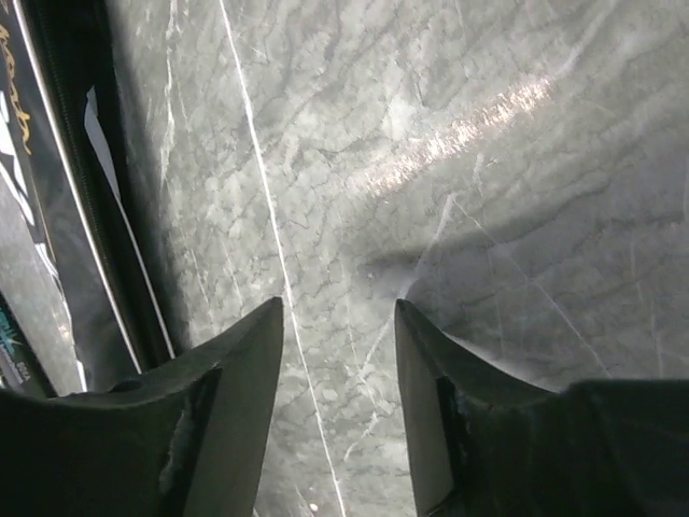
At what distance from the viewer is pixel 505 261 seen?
0.401 ft

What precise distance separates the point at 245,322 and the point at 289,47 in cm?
9.4

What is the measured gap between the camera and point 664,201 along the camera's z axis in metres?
0.094

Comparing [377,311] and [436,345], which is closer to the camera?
[436,345]

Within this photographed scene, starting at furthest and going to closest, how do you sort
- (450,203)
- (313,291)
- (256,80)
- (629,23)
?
(313,291)
(256,80)
(450,203)
(629,23)

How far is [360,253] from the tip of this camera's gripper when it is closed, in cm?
2.2

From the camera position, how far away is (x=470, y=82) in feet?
0.365

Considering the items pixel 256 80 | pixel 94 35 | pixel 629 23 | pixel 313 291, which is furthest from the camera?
pixel 94 35

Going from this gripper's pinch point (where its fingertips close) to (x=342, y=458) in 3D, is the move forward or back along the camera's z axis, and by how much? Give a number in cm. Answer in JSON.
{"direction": "forward", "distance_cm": 6.1}

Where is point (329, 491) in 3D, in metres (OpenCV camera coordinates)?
(-0.013, 0.129, 0.229)

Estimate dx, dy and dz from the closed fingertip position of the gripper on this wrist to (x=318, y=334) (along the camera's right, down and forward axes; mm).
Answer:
(-10, 16, 39)

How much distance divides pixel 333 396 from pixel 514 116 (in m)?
0.144

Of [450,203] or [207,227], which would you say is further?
[207,227]

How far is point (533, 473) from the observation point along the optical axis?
4.3 cm

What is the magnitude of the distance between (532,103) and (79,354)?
1.028 feet

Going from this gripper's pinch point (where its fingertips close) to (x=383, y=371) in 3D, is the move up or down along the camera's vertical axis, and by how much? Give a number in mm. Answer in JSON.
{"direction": "down", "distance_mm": 28}

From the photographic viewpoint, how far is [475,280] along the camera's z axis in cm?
13.0

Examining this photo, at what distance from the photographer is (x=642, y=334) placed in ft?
0.348

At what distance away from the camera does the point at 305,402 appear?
8.39 inches

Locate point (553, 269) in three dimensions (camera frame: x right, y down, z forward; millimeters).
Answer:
(55, 4, 114)

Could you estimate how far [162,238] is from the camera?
25.0 centimetres

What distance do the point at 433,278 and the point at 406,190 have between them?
0.030 meters

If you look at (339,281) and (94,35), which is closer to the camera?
(339,281)

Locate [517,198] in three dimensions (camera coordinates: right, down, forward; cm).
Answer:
(4.5, -1.6, 11.4)

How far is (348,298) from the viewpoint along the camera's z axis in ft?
0.552

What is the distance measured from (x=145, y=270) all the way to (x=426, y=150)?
0.225 m

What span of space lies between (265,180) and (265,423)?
0.317ft
